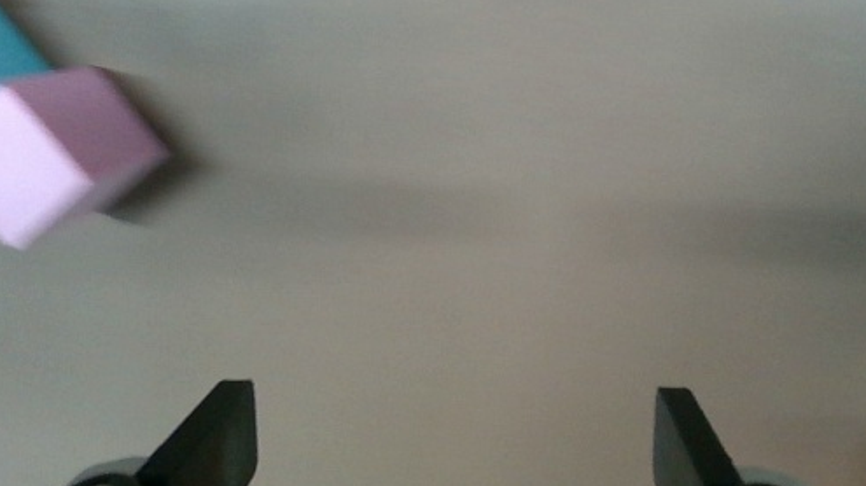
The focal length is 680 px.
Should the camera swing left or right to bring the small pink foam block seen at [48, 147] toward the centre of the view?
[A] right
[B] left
B
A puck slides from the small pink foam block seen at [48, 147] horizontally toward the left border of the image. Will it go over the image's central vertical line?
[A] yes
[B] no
B
